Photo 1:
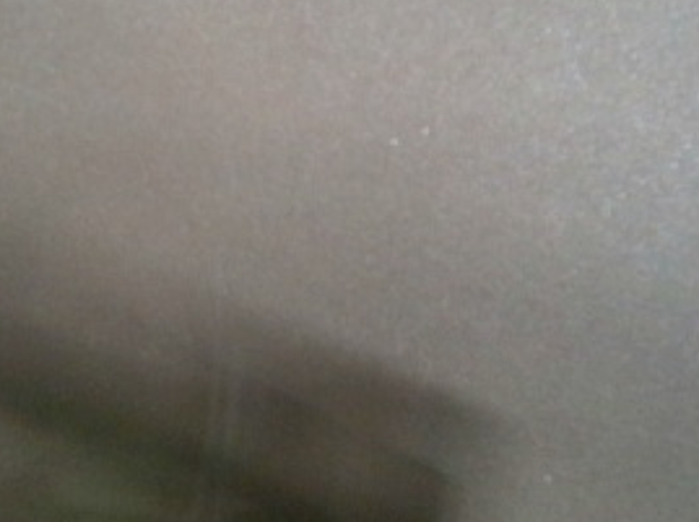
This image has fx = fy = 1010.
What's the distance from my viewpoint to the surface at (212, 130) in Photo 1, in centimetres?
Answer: ~13.7 cm
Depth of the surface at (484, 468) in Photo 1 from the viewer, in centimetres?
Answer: ~15.8 cm
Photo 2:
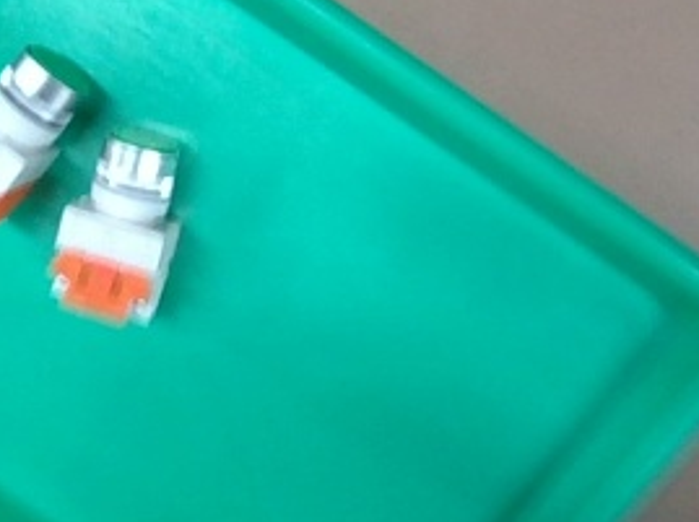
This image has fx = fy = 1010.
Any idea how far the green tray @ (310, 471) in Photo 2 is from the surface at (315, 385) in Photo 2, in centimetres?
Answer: ~3.5 cm
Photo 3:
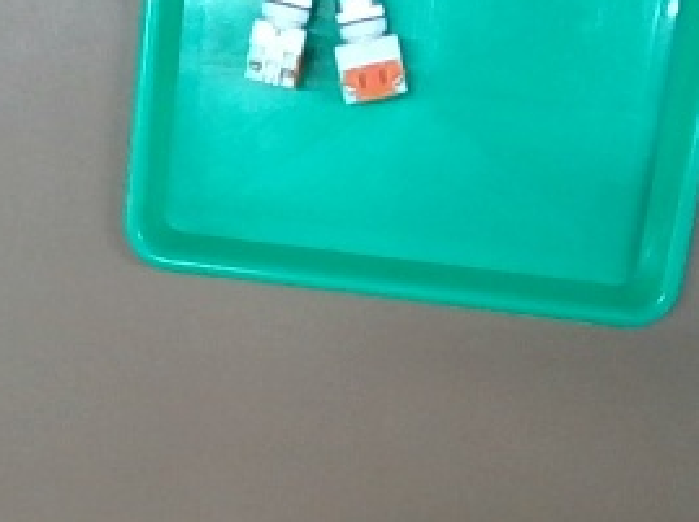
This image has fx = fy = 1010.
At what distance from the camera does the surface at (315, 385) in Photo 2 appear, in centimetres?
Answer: ~37.7 cm
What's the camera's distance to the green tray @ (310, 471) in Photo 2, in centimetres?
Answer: ~38.5 cm
